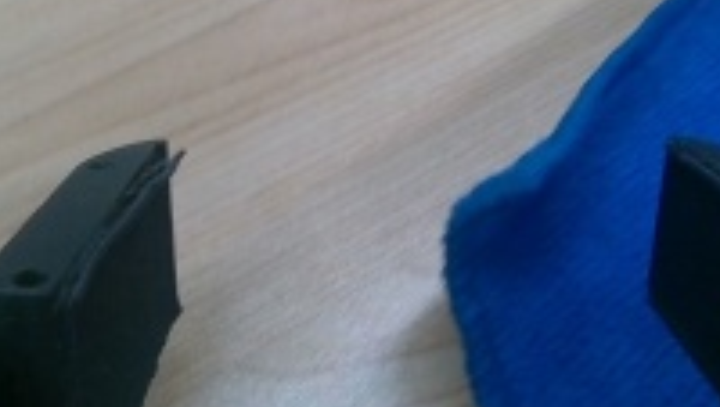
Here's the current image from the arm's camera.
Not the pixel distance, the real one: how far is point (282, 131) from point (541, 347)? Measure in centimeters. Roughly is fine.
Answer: 6 cm.
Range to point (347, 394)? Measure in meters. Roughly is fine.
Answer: 0.12 m.
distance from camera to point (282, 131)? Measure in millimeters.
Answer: 135 mm.
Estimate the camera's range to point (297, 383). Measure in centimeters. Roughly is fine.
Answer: 12 cm.
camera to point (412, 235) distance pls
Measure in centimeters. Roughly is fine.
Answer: 13 cm.
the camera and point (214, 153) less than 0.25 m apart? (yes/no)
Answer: Yes.
